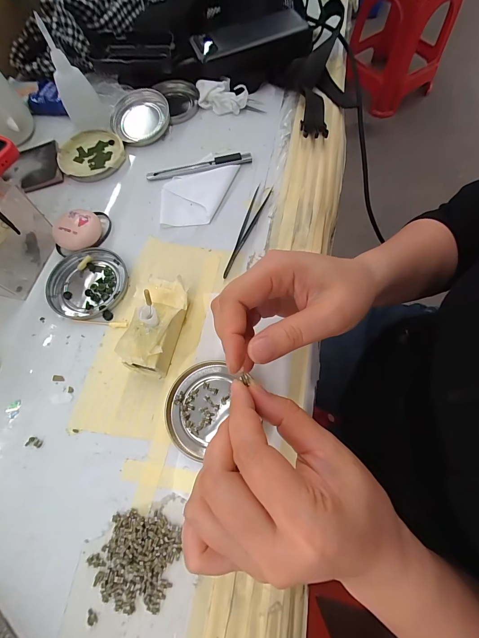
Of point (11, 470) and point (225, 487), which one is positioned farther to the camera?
point (11, 470)

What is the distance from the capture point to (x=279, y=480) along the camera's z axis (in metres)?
0.126

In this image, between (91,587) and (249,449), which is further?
(91,587)

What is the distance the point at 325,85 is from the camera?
389 mm

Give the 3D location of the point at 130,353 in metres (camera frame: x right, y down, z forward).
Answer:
(-0.086, 0.027, 0.230)

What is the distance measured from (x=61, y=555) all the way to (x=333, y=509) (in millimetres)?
215

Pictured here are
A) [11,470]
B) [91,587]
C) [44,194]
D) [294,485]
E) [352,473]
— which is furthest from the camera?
[44,194]

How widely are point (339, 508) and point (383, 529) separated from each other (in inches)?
1.37

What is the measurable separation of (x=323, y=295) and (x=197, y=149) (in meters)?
0.287

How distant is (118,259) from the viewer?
308 mm

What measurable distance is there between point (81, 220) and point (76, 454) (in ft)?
0.739

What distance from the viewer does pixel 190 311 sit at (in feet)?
0.932

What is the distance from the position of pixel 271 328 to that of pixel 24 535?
9.68 inches

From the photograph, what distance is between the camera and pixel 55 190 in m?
0.348

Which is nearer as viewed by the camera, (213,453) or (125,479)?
(213,453)

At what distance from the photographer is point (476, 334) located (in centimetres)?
20.1

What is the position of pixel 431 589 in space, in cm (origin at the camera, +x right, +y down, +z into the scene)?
(10.3, 14.6, 15.6)

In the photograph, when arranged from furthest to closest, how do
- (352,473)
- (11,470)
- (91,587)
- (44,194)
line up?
(44,194)
(11,470)
(91,587)
(352,473)

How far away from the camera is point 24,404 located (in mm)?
258

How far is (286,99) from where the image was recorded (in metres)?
0.396

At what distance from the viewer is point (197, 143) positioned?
1.203 feet

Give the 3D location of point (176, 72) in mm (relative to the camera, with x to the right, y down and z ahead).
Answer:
(-83, -328, 387)

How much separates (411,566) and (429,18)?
6.286 feet
